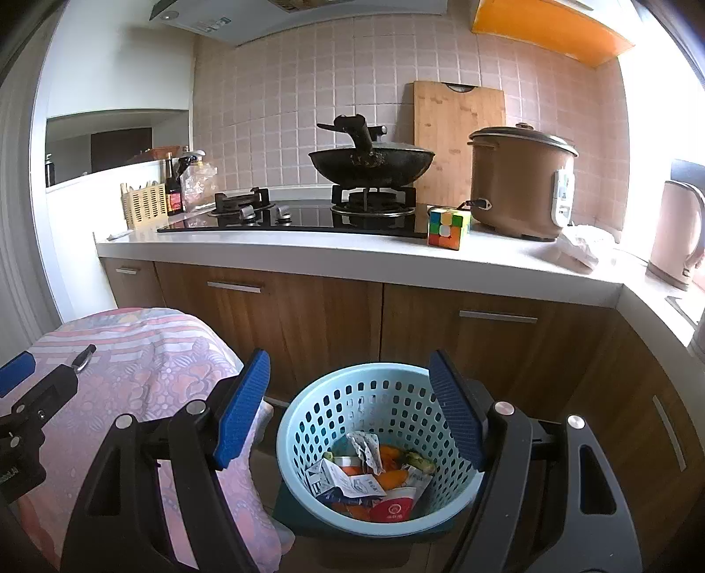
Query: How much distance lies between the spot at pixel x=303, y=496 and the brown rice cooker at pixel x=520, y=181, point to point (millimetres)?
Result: 628 mm.
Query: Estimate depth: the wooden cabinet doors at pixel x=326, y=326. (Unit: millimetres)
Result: 505 mm.
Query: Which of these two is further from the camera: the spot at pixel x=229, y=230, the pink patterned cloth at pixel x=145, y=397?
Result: The spot at pixel x=229, y=230.
